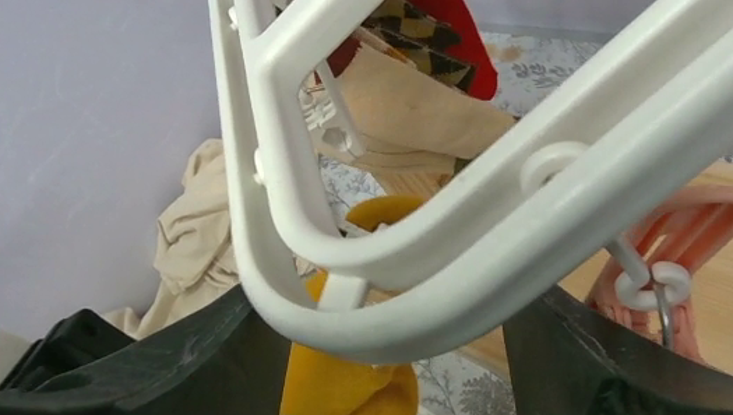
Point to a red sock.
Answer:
[447, 16]

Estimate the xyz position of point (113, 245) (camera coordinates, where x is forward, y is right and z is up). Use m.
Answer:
(0.811, -0.330, -0.049)

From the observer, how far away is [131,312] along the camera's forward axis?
0.820m

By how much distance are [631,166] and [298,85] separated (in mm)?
93

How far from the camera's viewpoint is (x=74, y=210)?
76.2 cm

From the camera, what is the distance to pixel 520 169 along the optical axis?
3.37 inches

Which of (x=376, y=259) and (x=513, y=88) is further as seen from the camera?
(x=513, y=88)

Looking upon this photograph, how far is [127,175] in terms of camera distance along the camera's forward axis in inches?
31.35

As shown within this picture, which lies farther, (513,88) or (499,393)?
(513,88)

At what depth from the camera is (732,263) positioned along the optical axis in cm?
48.6

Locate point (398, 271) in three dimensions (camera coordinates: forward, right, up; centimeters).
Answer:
(9.2, 0.5, -1.0)

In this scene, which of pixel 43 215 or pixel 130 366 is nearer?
pixel 130 366

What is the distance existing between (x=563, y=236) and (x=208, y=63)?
81.8 centimetres

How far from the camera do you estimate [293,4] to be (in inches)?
5.97

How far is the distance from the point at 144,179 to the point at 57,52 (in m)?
0.189

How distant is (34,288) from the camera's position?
75.4 cm

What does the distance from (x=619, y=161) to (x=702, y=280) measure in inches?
19.32

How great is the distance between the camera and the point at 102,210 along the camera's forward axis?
786 millimetres
